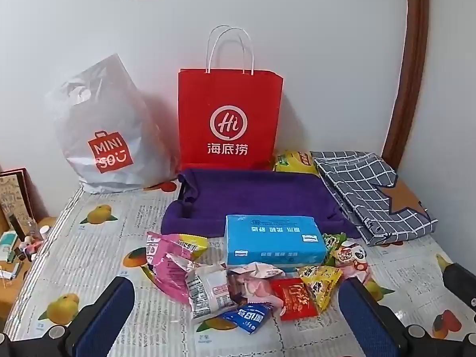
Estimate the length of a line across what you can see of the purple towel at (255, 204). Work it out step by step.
True size ≈ 34.2 cm
Endpoints: (172, 201), (339, 207)
Apparent size = sqrt((339 - 172)^2 + (207 - 201)^2) = 167 px
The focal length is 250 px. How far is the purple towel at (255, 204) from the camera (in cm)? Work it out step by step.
Depth = focal length * true size / apparent size = 250 * 34.2 / 167 = 51.2 cm
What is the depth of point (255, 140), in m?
0.566
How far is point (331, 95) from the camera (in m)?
0.626
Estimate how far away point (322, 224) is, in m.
0.448
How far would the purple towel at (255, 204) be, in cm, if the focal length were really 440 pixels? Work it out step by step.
Depth = focal length * true size / apparent size = 440 * 34.2 / 167 = 90.1 cm
